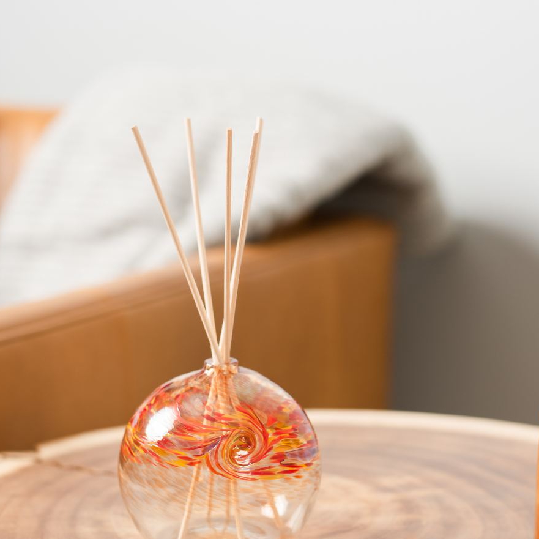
Operator: How far away does the white throw blanket near (120, 207) sit from the point where this was shot? Answer in meters.
Robot: 1.228
Operator: What width must the gripper clear to close on the reed diffuser stick near (198, 229)? Answer in meters.
Robot: 0.003
Operator: Quick one: depth of the glass orb diffuser near (218, 464)? Answer in meters.
Robot: 0.585
